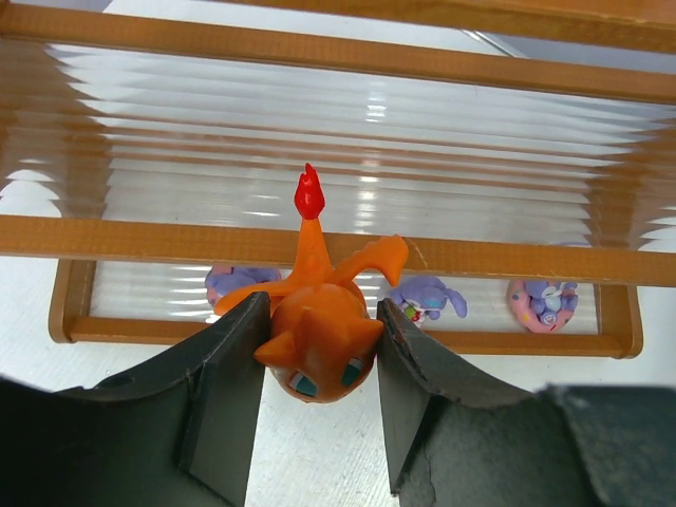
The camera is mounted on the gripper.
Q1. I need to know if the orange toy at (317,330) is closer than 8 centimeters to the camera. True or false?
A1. False

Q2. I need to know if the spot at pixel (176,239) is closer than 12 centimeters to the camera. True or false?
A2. False

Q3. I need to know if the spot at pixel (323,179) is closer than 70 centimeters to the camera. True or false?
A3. True

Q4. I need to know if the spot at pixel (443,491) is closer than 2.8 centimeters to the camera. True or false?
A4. False

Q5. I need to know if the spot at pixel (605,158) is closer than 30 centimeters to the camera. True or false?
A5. False

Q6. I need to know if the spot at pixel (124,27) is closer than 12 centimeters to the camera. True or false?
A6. False

